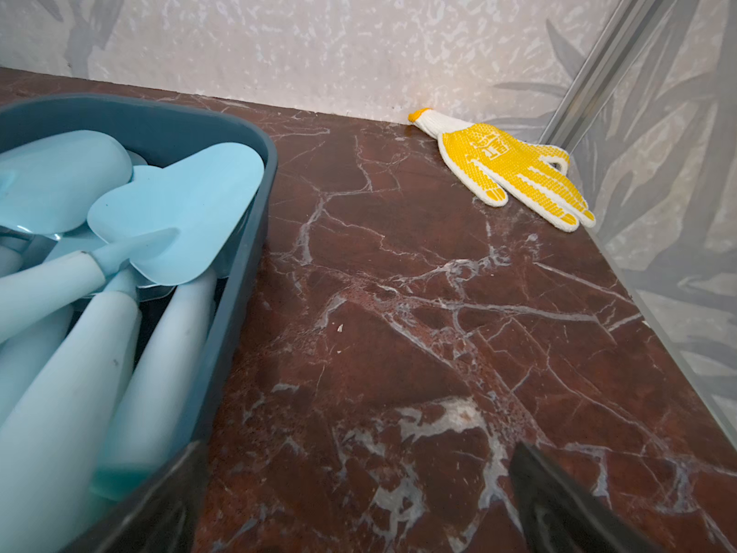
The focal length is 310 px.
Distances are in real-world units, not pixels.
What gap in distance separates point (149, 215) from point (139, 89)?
0.309 m

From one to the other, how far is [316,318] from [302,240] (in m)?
0.068

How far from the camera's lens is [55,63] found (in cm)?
35.4

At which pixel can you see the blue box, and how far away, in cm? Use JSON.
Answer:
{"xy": [140, 114], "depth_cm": 21.1}

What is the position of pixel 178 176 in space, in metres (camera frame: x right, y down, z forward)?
(-0.113, -0.055, 0.181)

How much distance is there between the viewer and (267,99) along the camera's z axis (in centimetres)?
39.5

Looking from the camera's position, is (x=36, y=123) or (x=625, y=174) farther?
(x=625, y=174)

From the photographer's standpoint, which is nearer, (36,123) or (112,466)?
(112,466)

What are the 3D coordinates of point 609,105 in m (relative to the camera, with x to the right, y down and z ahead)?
(0.304, -0.201, 0.402)

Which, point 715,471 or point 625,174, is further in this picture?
point 625,174

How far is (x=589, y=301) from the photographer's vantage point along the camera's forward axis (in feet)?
0.868

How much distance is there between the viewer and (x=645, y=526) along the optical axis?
16.6 centimetres

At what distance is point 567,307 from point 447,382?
0.433 ft

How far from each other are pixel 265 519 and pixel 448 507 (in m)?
0.088

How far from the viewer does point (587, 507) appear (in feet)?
0.226

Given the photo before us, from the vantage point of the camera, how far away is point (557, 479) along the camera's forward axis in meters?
0.077

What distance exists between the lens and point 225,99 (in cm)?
37.0

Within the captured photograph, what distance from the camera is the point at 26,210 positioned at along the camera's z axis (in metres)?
0.143
